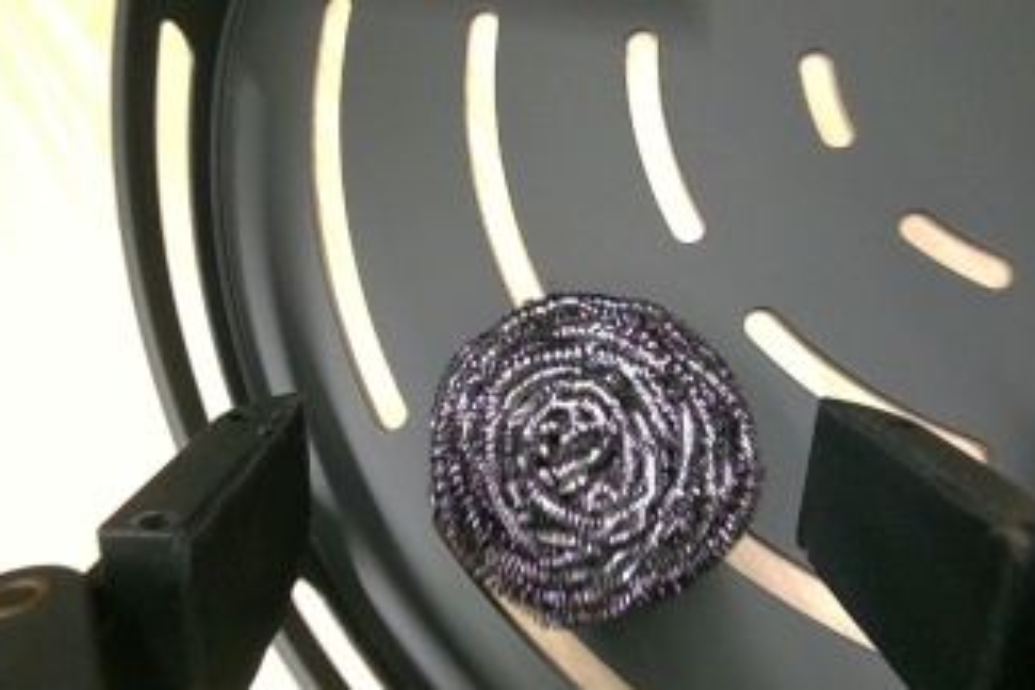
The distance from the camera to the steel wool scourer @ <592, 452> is 11.4 cm.
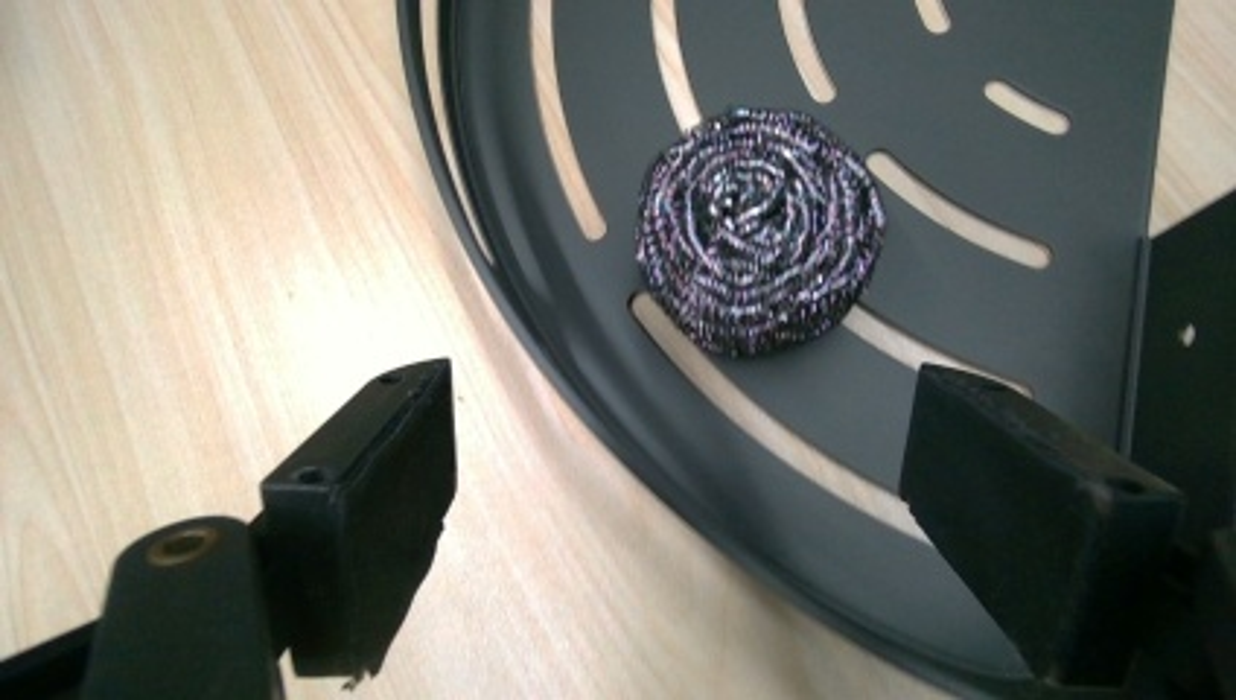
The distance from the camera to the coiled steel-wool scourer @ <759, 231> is 14.1 cm.
